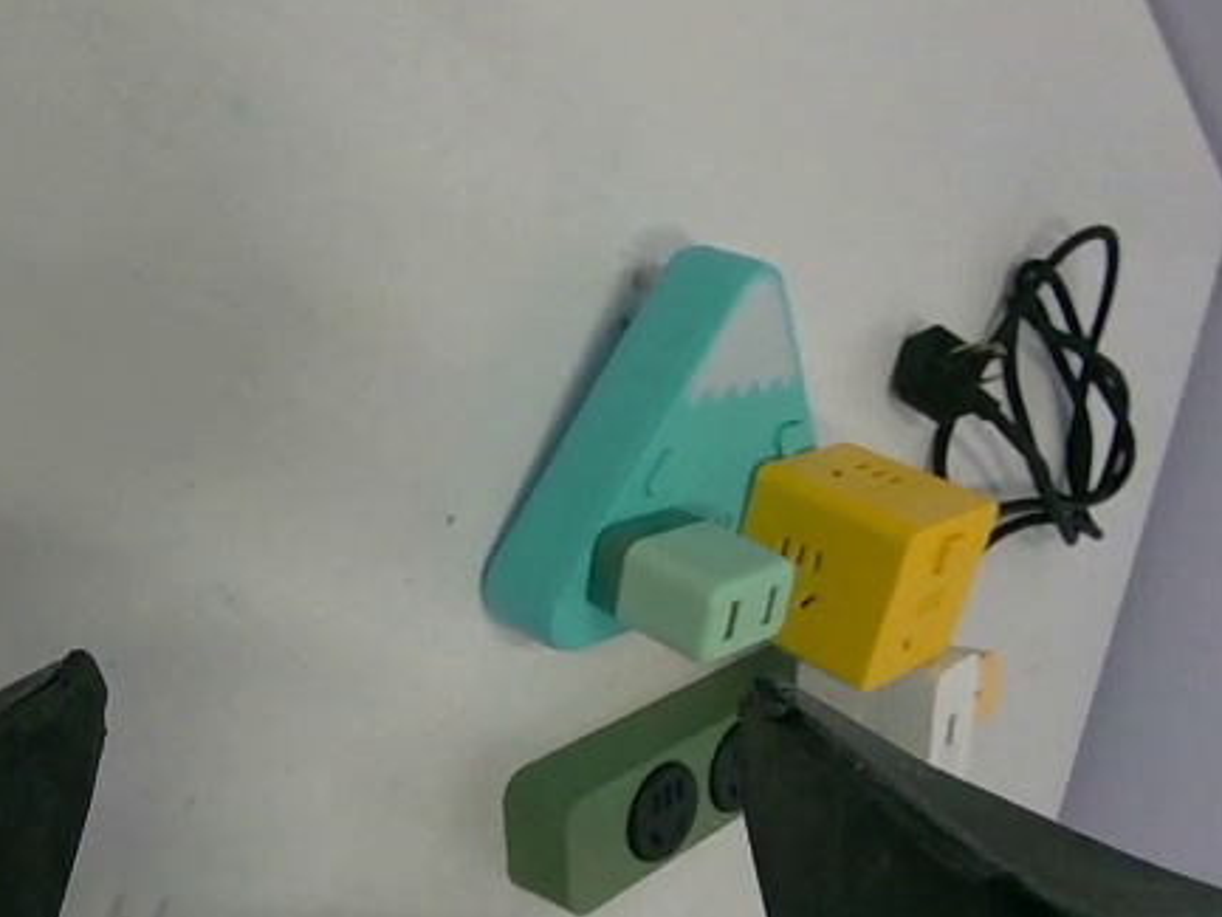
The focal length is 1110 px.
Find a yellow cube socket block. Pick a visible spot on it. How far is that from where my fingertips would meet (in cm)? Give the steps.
Where the fingertips would meet: at (417, 694), depth ≈ 14.9 cm
Yellow cube socket block: at (881, 540), depth ≈ 33.7 cm
Forward = object depth − fingertip depth = 33.7 − 14.9 = 18.8 cm
Right of the fingertips ≈ 13.4 cm
Down from the fingertips ≈ -2.5 cm
Straight-line distance = √(forward² + right² + down²) = √(18.8² + 13.4² + (-2.5)²) = 23.2 cm
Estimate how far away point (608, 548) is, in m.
0.33
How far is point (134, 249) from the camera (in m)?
0.26
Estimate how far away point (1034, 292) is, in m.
0.53
